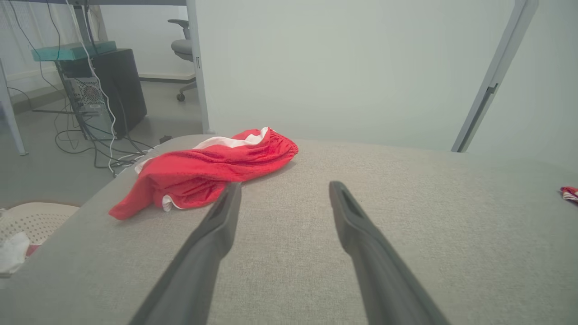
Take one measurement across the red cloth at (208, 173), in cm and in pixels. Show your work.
True size ~ 25.7 cm
Edges: (129, 192), (297, 152)
Apparent size = sqrt((297 - 129)**2 + (192 - 152)**2) = 173 px
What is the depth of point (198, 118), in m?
1.797
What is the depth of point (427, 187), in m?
0.381
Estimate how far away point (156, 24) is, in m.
2.365
